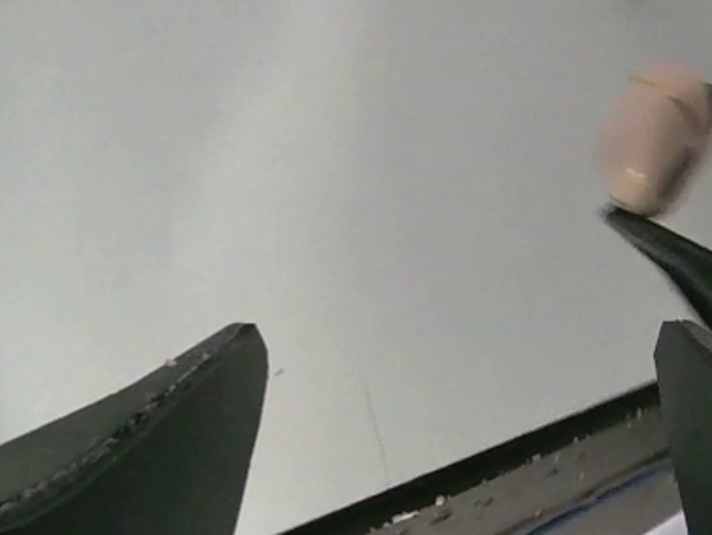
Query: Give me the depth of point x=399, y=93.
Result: About 13.2 in.
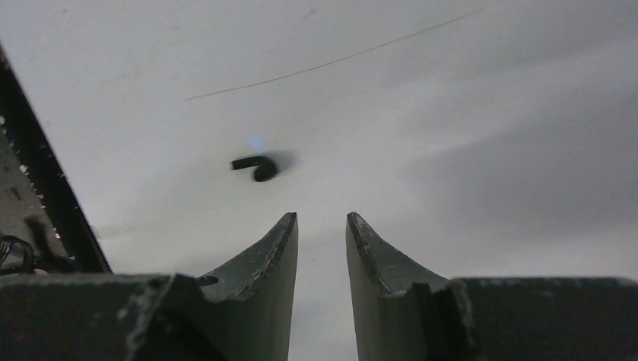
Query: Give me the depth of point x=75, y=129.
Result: About 8.3 in.
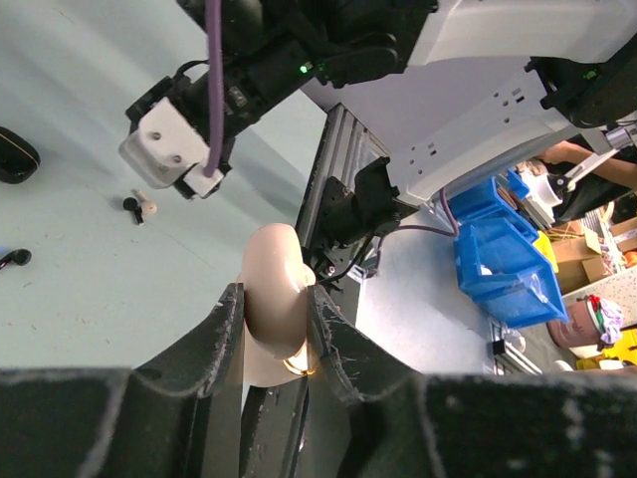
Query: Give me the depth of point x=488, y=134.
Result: About 18.7 in.
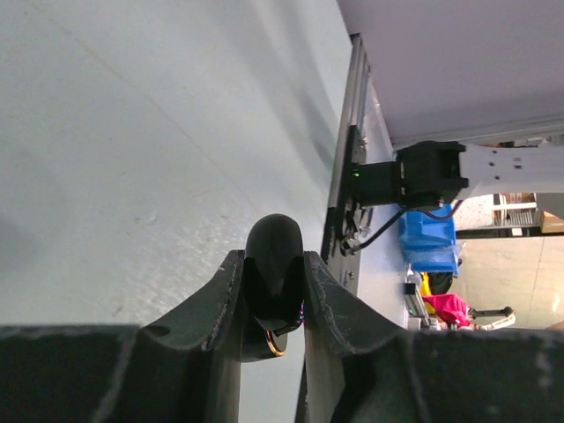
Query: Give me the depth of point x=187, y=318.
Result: About 3.3 in.
